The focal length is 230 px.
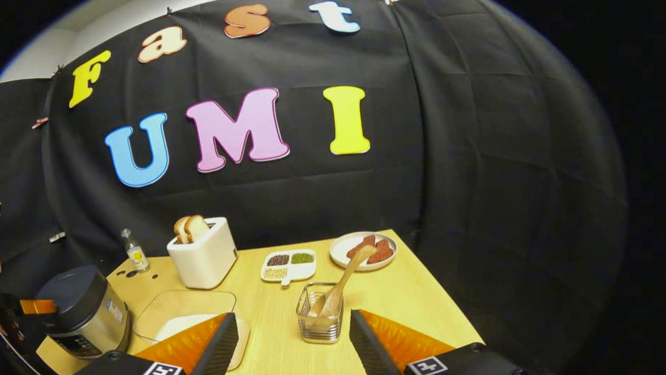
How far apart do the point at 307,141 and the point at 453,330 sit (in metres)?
0.810

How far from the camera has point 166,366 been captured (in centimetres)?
4.3

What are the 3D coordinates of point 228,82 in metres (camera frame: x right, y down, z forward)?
(-0.361, -0.460, 0.703)

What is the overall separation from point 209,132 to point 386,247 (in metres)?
0.743

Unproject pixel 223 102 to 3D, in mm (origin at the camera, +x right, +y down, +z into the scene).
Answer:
(-378, -370, 711)

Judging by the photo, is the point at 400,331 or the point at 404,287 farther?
the point at 404,287

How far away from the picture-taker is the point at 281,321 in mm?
394

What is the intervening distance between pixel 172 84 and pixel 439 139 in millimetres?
1152

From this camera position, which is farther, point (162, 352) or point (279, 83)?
point (279, 83)

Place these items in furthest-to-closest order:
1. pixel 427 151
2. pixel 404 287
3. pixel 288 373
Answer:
pixel 427 151 → pixel 404 287 → pixel 288 373

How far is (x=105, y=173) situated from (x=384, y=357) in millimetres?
1103

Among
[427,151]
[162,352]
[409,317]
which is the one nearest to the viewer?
[162,352]

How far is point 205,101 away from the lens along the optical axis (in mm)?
688

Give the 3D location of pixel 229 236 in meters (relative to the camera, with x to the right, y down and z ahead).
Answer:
(-0.332, 0.177, 0.666)

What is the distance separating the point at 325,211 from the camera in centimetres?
92.1

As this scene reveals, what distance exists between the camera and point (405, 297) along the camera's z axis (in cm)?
45.1

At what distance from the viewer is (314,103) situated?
83.6 cm

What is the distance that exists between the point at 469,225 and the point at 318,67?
0.983 m

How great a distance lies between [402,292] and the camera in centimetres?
47.2

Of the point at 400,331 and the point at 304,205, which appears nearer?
the point at 400,331

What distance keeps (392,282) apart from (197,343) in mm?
527

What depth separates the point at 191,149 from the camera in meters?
0.709

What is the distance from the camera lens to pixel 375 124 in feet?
3.084
